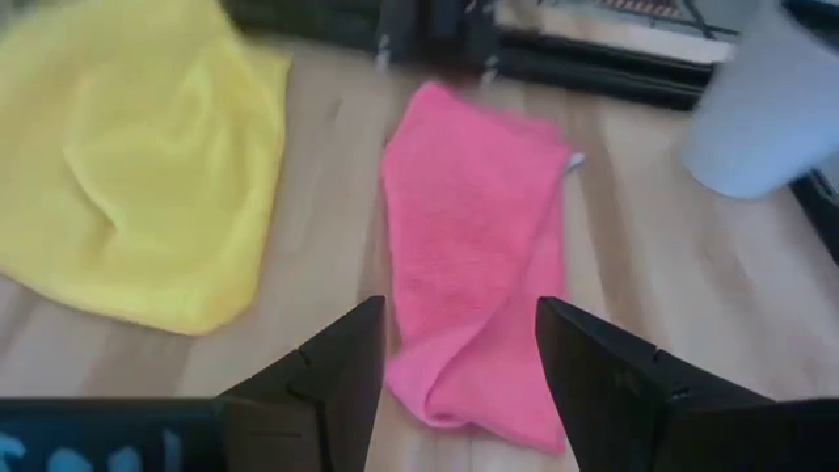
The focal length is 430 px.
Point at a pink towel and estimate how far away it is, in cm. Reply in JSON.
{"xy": [476, 159], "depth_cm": 35.1}
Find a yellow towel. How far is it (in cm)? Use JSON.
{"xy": [144, 100], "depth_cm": 32.3}
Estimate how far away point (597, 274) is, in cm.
31.9
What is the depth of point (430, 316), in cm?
26.7
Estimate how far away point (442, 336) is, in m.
0.246
